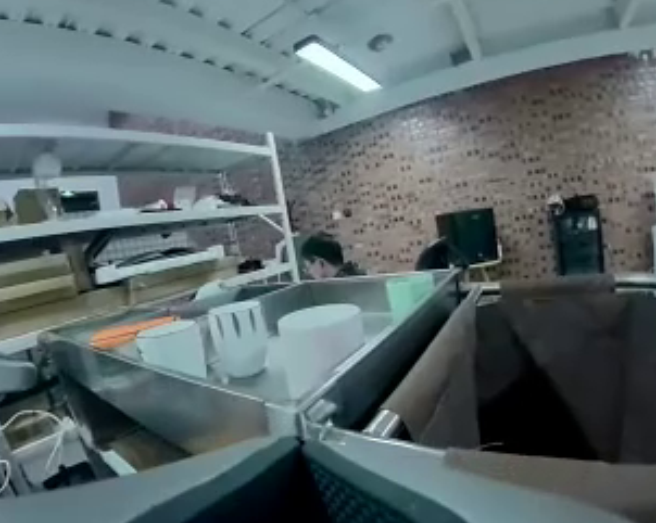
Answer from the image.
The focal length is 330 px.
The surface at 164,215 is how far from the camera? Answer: 4.9 ft
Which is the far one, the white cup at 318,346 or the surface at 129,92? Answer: The surface at 129,92
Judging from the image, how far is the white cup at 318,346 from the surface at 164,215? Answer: 4.8 ft
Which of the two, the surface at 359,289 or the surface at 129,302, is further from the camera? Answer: The surface at 129,302
